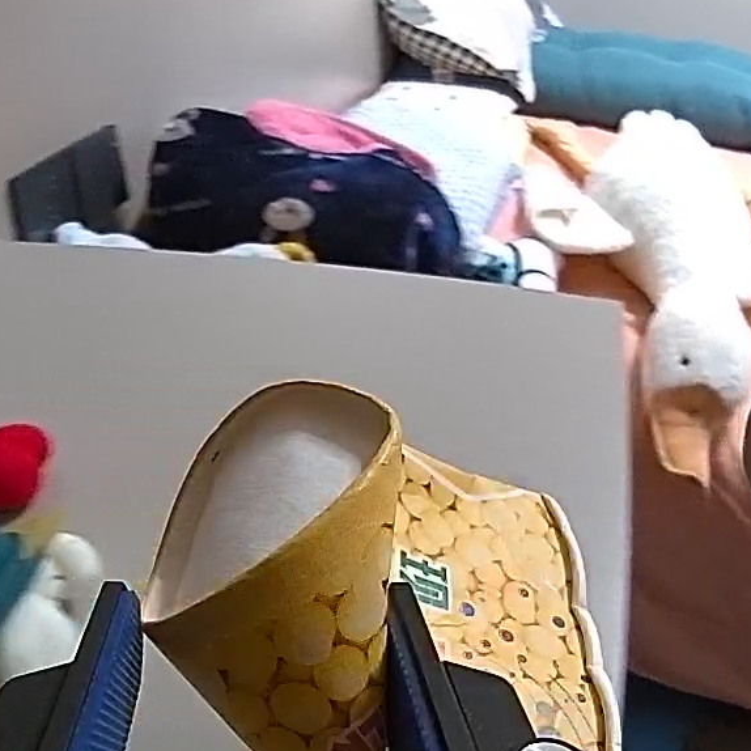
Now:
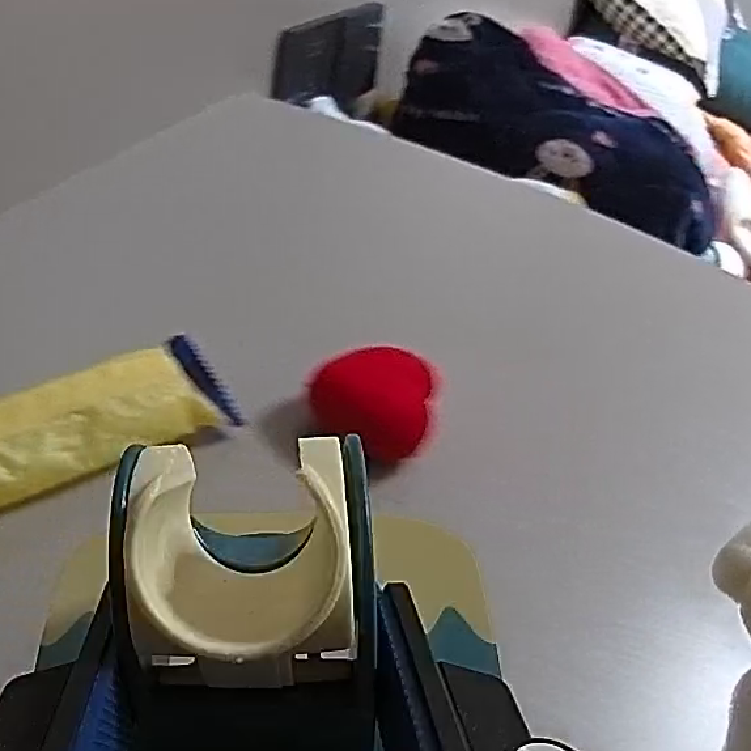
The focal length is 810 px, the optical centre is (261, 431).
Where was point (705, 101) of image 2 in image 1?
[524, 107]
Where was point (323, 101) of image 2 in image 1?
[70, 227]
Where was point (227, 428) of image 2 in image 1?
out of view
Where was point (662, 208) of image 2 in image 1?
[383, 232]
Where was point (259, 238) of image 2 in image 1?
out of view
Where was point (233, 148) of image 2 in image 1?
out of view
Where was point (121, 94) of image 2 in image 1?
out of view
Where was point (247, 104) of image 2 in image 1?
out of view
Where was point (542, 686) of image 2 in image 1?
hidden
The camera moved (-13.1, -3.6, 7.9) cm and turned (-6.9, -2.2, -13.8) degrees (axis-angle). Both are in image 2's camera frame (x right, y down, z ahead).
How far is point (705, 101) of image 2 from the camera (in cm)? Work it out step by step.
Same point in image 1: (524, 107)
Lens distortion: too large to triangulate
Depth by eye ~ 153.0 cm
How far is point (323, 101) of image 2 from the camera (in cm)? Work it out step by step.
Same point in image 1: (70, 227)
Lens distortion: too large to triangulate
Depth by eye ~ 60.4 cm
